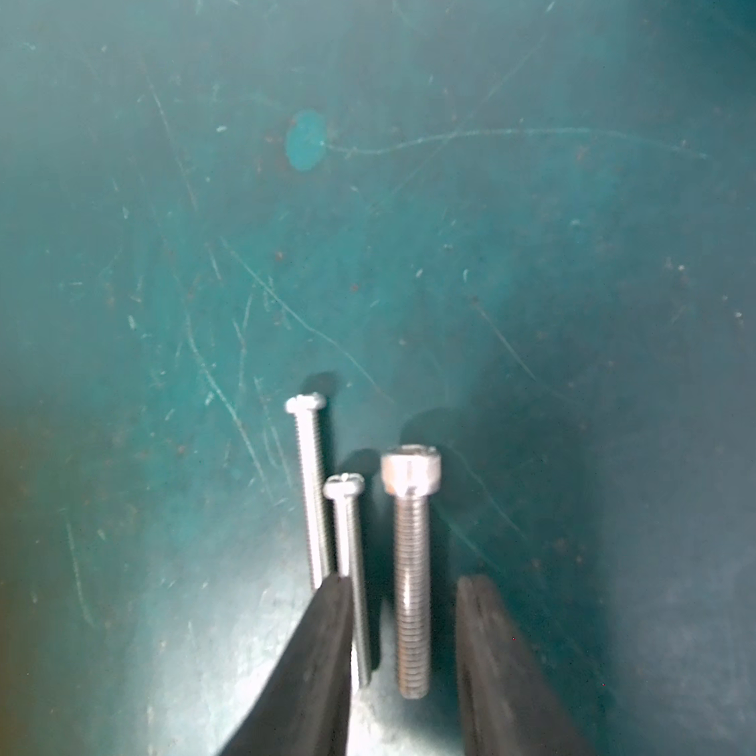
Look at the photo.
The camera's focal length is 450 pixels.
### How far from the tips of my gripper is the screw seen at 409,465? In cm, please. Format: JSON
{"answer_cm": 2.9}

